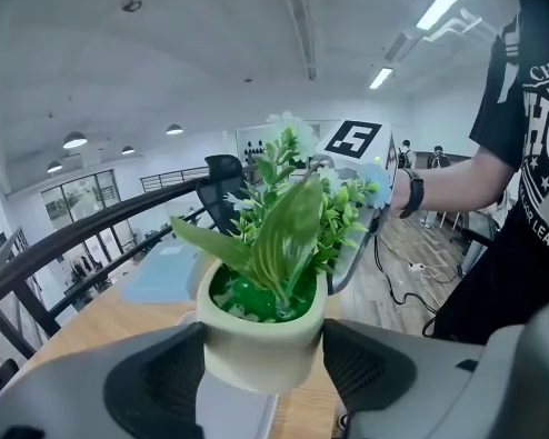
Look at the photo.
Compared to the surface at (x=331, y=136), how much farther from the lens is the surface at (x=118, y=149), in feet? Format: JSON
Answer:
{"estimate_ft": 15.1}
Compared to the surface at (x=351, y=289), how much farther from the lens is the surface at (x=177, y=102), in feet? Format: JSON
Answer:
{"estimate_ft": 9.9}
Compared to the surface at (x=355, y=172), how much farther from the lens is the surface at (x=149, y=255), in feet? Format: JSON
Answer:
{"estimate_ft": 1.3}
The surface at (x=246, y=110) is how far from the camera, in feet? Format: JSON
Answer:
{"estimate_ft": 15.9}
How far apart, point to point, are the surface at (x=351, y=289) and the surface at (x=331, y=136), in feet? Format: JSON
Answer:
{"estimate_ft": 5.4}
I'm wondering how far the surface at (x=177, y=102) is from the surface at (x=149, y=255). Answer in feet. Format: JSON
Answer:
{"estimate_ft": 20.4}
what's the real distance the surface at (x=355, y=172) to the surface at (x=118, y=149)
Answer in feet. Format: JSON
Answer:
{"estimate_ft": 26.5}
